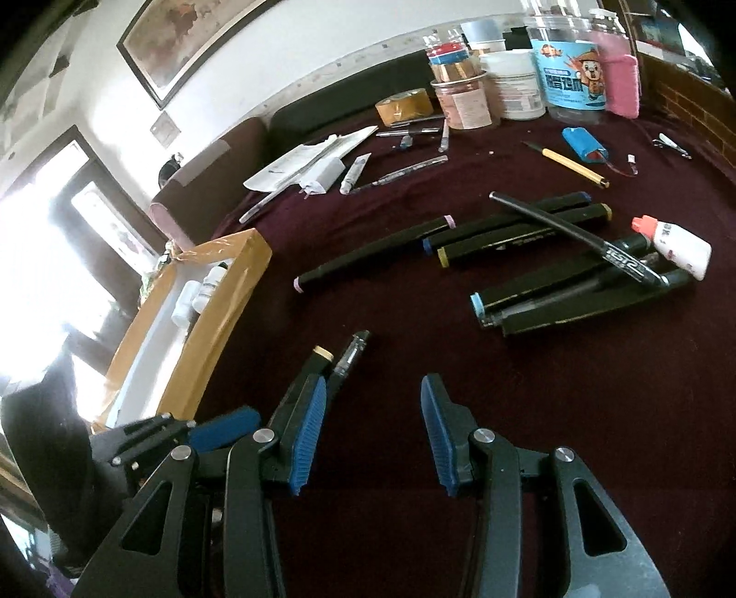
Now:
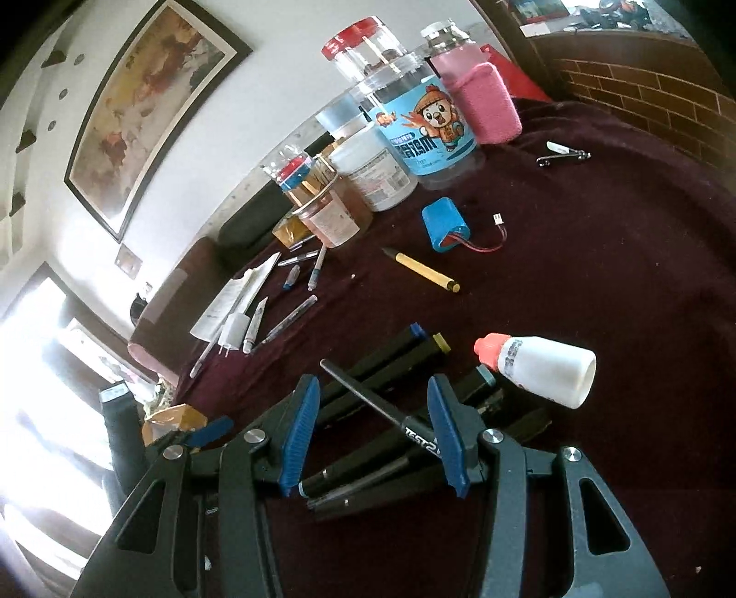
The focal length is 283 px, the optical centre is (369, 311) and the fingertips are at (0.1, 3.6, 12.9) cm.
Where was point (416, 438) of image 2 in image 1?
[616, 258]
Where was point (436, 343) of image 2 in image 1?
[604, 209]
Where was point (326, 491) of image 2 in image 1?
[508, 308]
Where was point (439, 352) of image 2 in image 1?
[605, 216]
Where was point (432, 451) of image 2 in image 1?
[632, 271]
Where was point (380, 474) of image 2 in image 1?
[570, 293]
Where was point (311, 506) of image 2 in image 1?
[491, 322]
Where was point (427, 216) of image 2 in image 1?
[568, 134]
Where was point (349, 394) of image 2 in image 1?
[522, 226]
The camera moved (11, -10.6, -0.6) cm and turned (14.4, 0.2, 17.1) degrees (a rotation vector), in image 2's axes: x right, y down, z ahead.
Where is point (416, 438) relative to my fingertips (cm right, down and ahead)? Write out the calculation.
In image 1: (616, 258)
Lens distortion: too large to triangulate
Estimated depth ≈ 13.2 cm
Right of the camera ≈ 2.4 cm
Down from the camera ≈ 6.5 cm
Offset = (right, down, depth) − fingertips = (2.4, 6.5, 13.2) − (0.1, 3.6, 12.9) = (2.3, 2.9, 0.3) cm
Between the fingers? no
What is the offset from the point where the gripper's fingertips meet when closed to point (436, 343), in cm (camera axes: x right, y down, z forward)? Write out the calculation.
In image 1: (604, 209)
Lens distortion: too large to triangulate
Estimated depth ≈ 17.5 cm
Right of the camera = (x − centre x) × depth / focal length = (436 − 369) × 17.5 / 283 = 4.1 cm
Down from the camera = (y − centre y) × depth / focal length = (343 − 311) × 17.5 / 283 = 2.0 cm
Offset = (right, down, depth) − fingertips = (4.1, 2.0, 17.5) − (0.1, 3.6, 12.9) = (4.0, -1.6, 4.6) cm
Between the fingers? no
